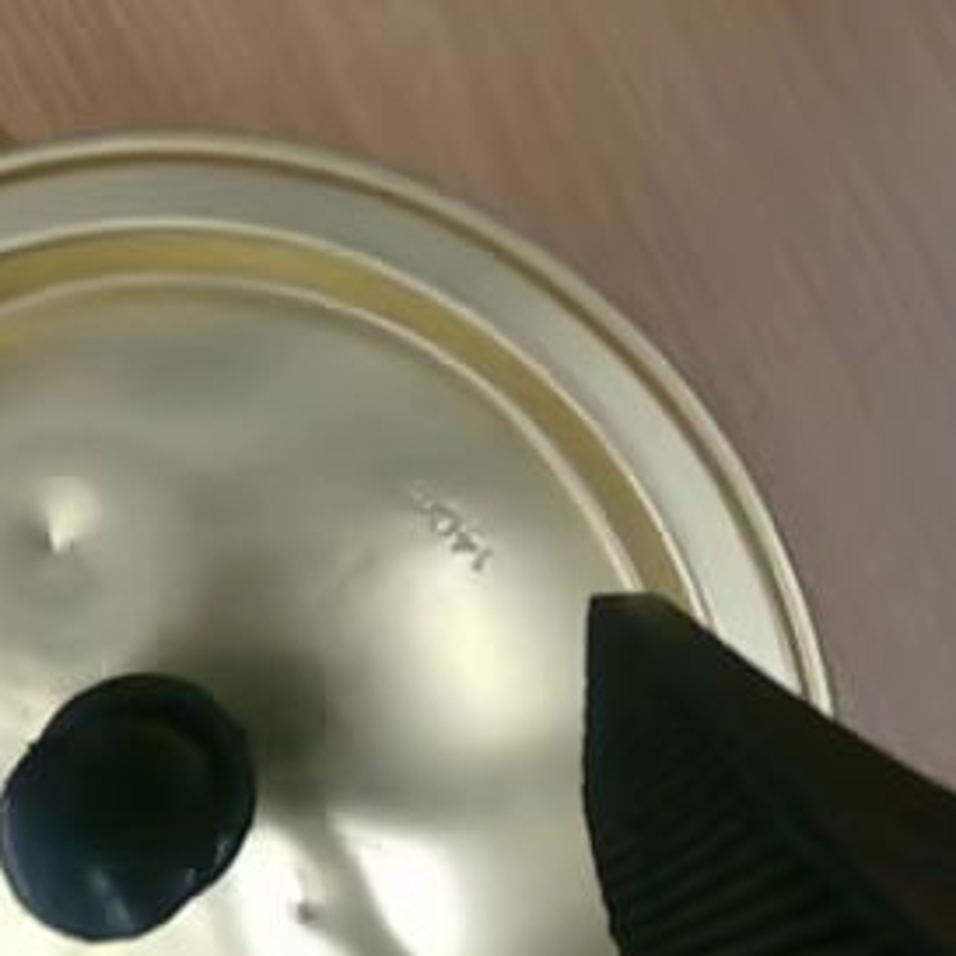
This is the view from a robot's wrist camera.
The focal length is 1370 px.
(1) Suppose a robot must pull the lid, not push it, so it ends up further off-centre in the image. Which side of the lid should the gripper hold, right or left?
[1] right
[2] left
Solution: [2]
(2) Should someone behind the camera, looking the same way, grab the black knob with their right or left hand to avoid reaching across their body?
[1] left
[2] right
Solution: [1]
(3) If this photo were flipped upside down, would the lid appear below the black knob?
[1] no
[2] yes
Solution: [2]
